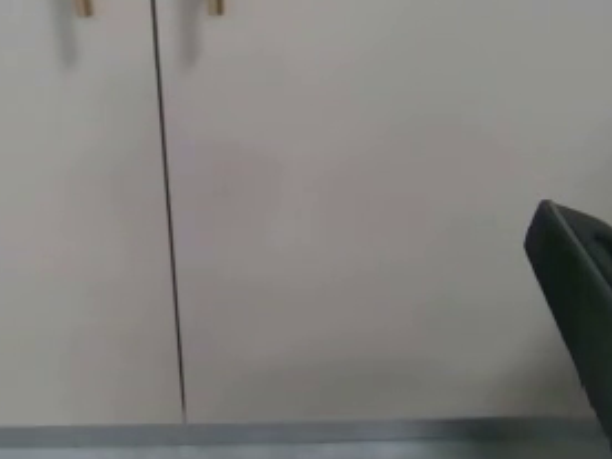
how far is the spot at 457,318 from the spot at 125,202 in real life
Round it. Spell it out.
thirty-one centimetres
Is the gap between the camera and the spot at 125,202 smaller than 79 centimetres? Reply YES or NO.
YES
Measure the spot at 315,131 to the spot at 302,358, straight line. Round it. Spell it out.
twenty-four centimetres
